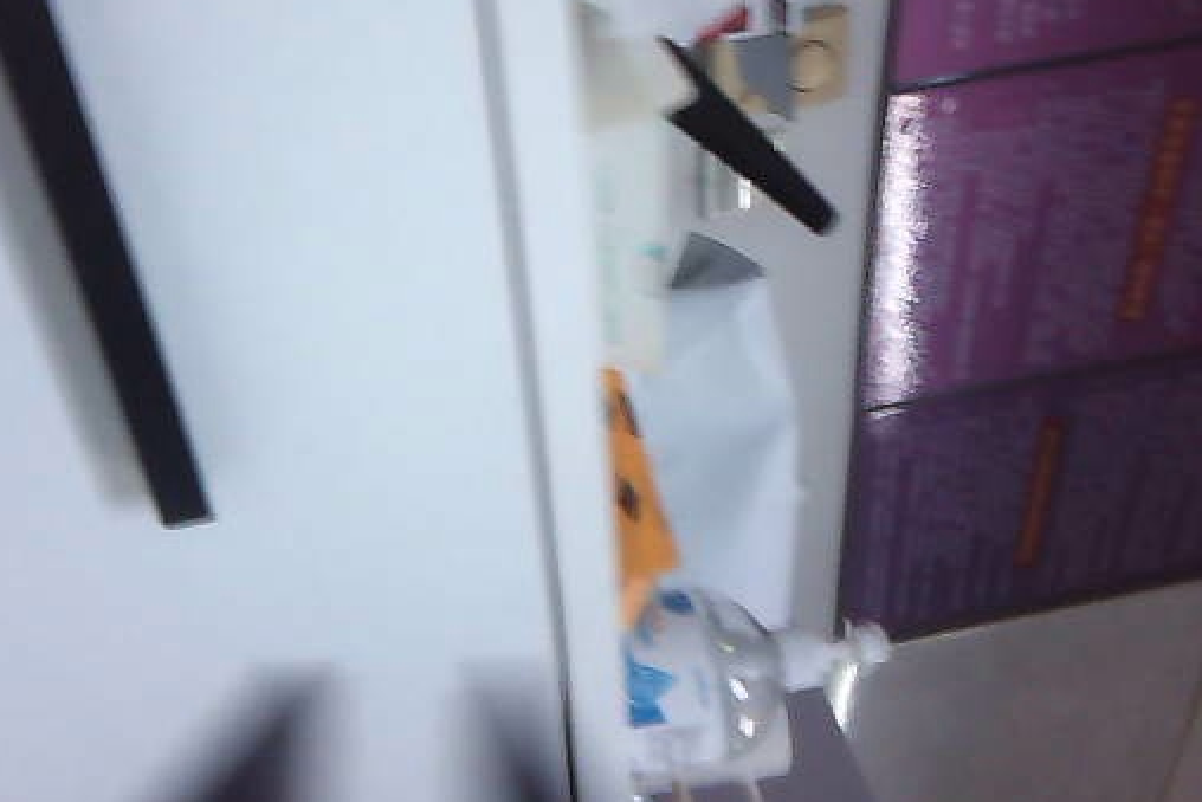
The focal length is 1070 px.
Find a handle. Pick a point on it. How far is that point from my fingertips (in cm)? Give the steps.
Where the fingertips would meet: pixel (397, 698), depth ≈ 9.5 cm
Handle: pixel (81, 218), depth ≈ 23.3 cm
Forward = object depth − fingertip depth = 23.3 − 9.5 = 13.8 cm
Right of the fingertips ≈ -8.2 cm
Down from the fingertips ≈ -4.9 cm
Distance = √(forward² + right² + down²) = √(13.8² + (-8.2)² + (-4.9)²) = 16.8 cm
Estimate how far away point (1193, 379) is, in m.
1.287
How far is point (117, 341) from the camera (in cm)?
24.7
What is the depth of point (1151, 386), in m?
1.282
